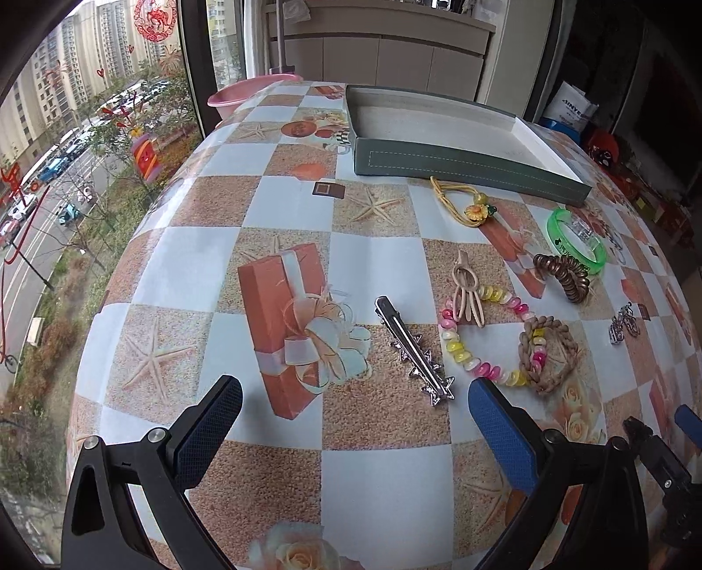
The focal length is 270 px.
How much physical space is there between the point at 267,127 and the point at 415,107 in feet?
0.726

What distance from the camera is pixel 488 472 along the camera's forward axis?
0.103m

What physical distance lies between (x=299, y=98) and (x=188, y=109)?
85.5cm

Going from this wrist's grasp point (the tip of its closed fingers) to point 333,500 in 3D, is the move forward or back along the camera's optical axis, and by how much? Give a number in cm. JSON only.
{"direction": "back", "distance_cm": 3.5}

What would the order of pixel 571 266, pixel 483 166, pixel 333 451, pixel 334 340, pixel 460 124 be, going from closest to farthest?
pixel 333 451 → pixel 334 340 → pixel 571 266 → pixel 483 166 → pixel 460 124

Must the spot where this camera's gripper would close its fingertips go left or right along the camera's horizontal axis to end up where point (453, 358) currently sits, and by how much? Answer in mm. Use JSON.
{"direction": "right", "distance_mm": 53}

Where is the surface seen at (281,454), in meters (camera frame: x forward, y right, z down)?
(0.104, -0.032, 0.069)

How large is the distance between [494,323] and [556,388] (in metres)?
0.060

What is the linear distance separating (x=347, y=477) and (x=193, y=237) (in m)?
0.174

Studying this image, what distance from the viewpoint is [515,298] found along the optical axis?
0.150m

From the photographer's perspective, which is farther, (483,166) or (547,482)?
(483,166)

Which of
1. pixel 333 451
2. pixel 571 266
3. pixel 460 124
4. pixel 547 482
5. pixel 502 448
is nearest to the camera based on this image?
pixel 547 482

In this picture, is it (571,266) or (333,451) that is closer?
(333,451)

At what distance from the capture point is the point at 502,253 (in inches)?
7.08

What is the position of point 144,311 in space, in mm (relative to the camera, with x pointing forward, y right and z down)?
(128, -127, 7)

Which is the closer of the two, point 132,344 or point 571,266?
point 132,344

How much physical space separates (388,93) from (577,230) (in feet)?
1.012

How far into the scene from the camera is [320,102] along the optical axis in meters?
0.324

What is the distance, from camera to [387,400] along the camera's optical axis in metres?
0.124

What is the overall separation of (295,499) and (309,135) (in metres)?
0.314

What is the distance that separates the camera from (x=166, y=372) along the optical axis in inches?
4.45

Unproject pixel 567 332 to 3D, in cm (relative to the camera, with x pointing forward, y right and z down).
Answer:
(13.6, 14.0, 2.1)

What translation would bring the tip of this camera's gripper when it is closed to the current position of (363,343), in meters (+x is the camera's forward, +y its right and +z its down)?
(0.008, 0.005, -0.012)

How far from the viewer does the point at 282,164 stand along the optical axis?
21.7 centimetres

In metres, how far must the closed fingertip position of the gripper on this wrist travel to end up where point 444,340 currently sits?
0.052

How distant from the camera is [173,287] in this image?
0.139 meters

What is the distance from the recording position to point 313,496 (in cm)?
9.6
